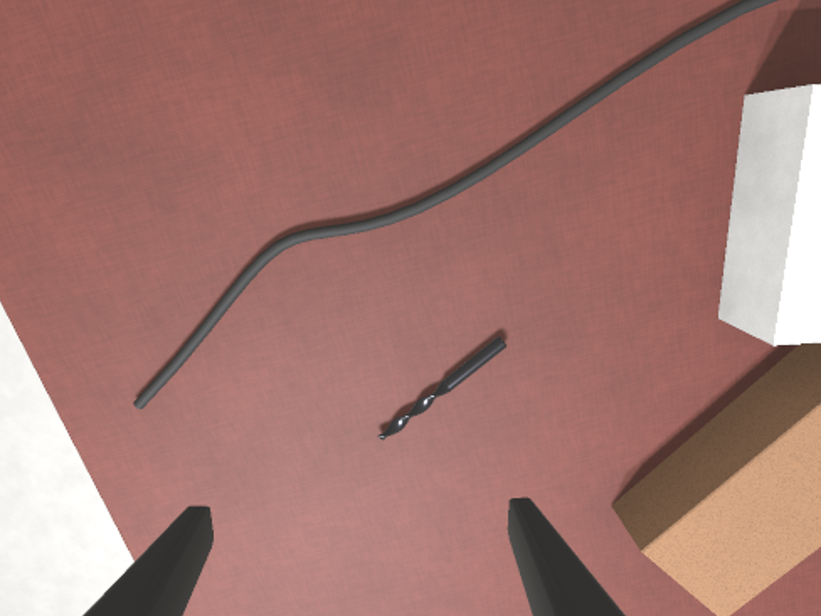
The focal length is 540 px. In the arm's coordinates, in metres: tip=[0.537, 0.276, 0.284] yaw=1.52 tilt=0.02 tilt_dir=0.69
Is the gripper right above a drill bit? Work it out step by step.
Drill bit: pixel (448, 384)
Spot straight below the gripper: (374, 280)
Gap right in the picture ≈ 0.040 m
Gap up in the picture ≈ -0.060 m
Picture right, in the arm's axes = (cos(yaw), sin(yaw)) = (cos(1.52), sin(1.52)) = (0.051, 0.999)
Picture up, in the arm's axes = (-sin(yaw), cos(yaw)) = (-0.999, 0.051)
Move = gap right × picture right + gap up × picture up = 0.040 × (0.051, 0.999) + (-0.060) × (-0.999, 0.051) = (0.062, 0.037) m
New position = tip + move = (0.537, 0.276) + (0.062, 0.037) = (0.599, 0.313) m
Distance to move = √(0.062² + 0.037²) = 0.072 m
Lined up (within 0.02 m)? 0.072 ≥ 0.02, so no
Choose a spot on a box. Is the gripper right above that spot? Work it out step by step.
Box: pixel (783, 470)
Spot straight below the gripper: (374, 280)
Gap right in the picture ≈ 0.217 m
Gap up in the picture ≈ -0.100 m
Picture right, in the arm's axes = (cos(yaw), sin(yaw)) = (cos(1.52), sin(1.52)) = (0.051, 0.999)
Picture up, in the arm's axes = (-sin(yaw), cos(yaw)) = (-0.999, 0.051)
Move = gap right × picture right + gap up × picture up = 0.217 × (0.051, 0.999) + (-0.100) × (-0.999, 0.051) = (0.111, 0.212) m
New position = tip + move = (0.537, 0.276) + (0.111, 0.212) = (0.648, 0.488) m
Distance to move = √(0.111² + 0.212²) = 0.239 m
Lined up (within 0.02 m)? 0.239 ≥ 0.02, so no
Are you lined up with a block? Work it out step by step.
Block: pixel (815, 207)
Spot straight below the gripper: (374, 280)
Gap right in the picture ≈ 0.201 m
Gap up in the picture ≈ 0.039 m
Picture right, in the arm's axes = (cos(yaw), sin(yaw)) = (cos(1.52), sin(1.52)) = (0.051, 0.999)
Picture up, in the arm's axes = (-sin(yaw), cos(yaw)) = (-0.999, 0.051)
Move = gap right × picture right + gap up × picture up = 0.201 × (0.051, 0.999) + 0.039 × (-0.999, 0.051) = (-0.029, 0.203) m
New position = tip + move = (0.537, 0.276) + (-0.029, 0.203) = (0.508, 0.479) m
Distance to move = √((-0.029)² + 0.203²) = 0.205 m
Lined up (within 0.02 m)? 0.205 ≥ 0.02, so no
